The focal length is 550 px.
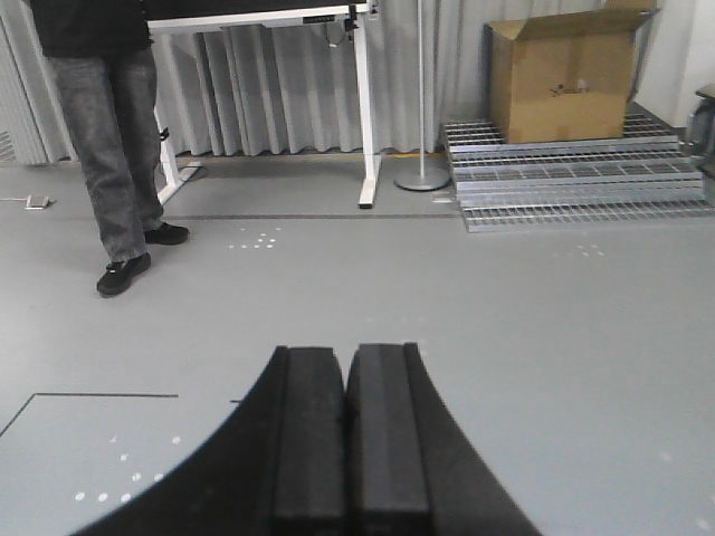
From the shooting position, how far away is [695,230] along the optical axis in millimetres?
2054

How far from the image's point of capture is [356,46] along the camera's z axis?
2416mm

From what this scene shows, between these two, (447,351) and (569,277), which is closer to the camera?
(447,351)

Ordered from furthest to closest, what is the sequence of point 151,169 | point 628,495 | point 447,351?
point 151,169 → point 447,351 → point 628,495

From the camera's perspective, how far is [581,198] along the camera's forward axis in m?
2.26

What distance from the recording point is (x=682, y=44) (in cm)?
266.3

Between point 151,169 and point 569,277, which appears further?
point 151,169

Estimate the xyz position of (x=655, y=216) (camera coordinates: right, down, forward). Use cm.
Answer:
(121.8, -10.6, 217.7)

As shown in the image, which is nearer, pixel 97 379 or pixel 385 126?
pixel 97 379

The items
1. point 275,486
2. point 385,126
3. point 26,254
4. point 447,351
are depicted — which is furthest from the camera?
point 385,126

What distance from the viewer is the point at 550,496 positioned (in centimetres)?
112.4

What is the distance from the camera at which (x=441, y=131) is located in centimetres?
294.6

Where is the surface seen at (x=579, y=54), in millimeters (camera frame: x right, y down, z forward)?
(952, -767, 2251)

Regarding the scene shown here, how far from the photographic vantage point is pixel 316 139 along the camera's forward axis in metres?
3.09

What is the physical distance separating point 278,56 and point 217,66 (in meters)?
0.34

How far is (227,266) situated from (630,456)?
1.43m

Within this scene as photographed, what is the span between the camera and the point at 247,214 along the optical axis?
249.3 cm

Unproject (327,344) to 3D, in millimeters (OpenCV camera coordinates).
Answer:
(-48, 293, 1592)

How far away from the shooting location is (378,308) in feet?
5.77

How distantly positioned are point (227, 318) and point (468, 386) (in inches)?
31.11

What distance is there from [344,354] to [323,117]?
1.81 meters

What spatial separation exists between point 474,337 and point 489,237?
0.65 meters

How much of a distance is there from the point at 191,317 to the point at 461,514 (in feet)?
5.91
